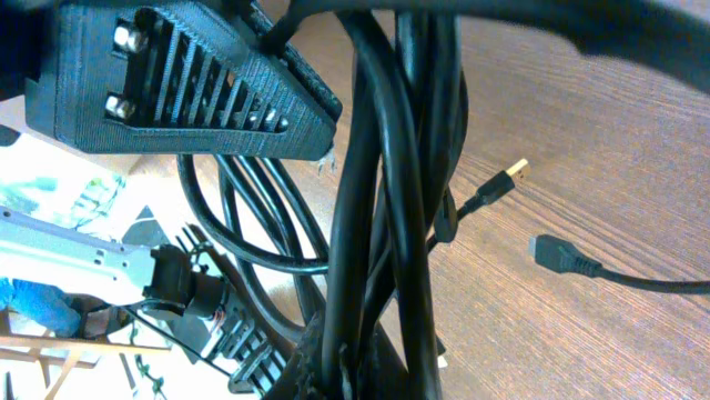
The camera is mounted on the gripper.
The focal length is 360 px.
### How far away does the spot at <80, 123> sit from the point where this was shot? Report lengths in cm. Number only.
10.4

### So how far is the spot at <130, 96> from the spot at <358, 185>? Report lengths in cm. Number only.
7.9

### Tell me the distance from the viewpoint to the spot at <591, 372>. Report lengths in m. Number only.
0.330

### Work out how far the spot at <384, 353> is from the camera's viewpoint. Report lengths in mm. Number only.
75

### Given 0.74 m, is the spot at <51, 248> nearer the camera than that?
Yes.

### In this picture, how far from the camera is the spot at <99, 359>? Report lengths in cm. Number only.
198.7

